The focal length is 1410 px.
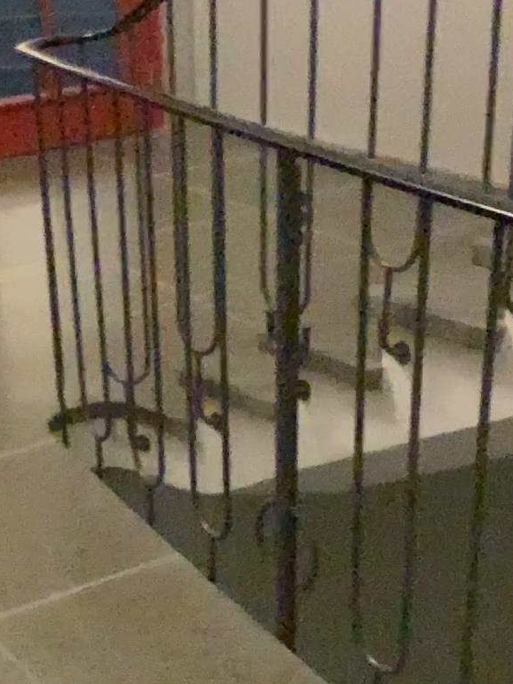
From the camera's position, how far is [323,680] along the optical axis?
2.38 meters

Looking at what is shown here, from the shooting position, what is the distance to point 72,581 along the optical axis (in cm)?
278

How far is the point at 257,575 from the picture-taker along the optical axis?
109 inches

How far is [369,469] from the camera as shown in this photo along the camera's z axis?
8.24 ft

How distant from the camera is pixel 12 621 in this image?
8.69 feet

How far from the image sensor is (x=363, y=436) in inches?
105

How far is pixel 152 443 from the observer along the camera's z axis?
133 inches
